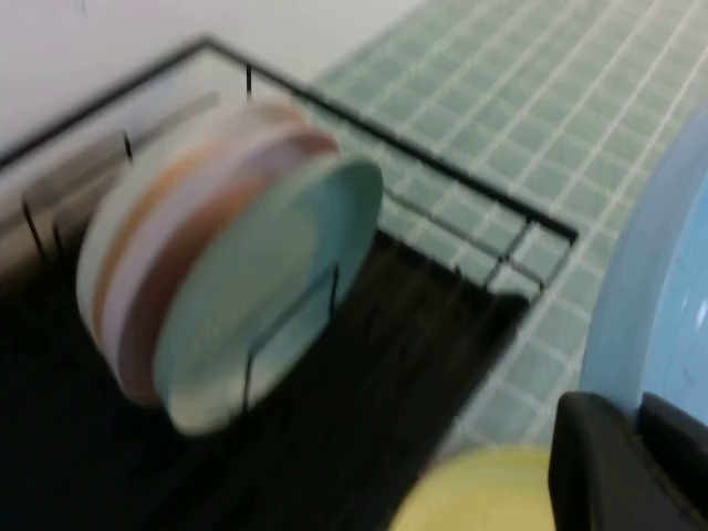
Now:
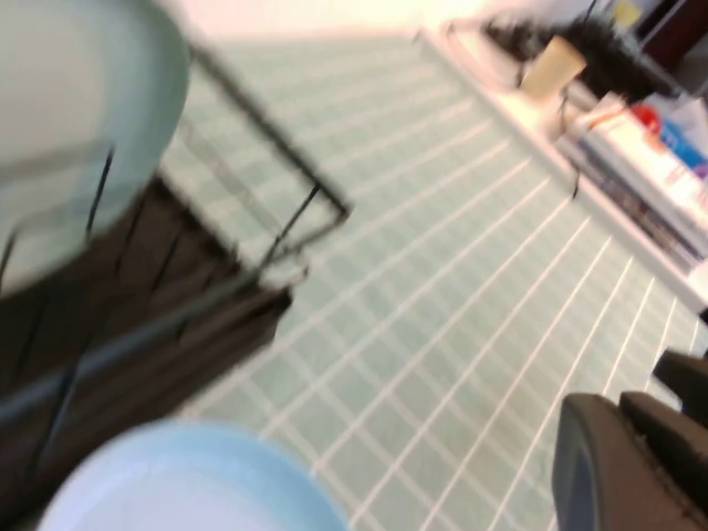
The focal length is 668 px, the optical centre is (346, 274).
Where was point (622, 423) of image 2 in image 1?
on the gripper
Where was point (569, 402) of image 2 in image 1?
on the gripper
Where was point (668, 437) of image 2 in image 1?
on the gripper
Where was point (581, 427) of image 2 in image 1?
on the gripper
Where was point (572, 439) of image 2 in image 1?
on the gripper
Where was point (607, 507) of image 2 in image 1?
on the gripper
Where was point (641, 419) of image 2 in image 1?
on the gripper
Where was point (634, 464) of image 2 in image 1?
on the gripper
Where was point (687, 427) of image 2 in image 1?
on the gripper
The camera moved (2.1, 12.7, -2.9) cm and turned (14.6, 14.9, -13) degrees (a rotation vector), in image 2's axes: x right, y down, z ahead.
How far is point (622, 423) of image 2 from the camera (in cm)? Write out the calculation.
Match in image 1: it moves with the camera, so can't triangulate
Estimated depth: about 10.0 cm
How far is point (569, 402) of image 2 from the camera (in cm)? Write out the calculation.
Match in image 1: it moves with the camera, so can't triangulate
Estimated depth: about 11.0 cm
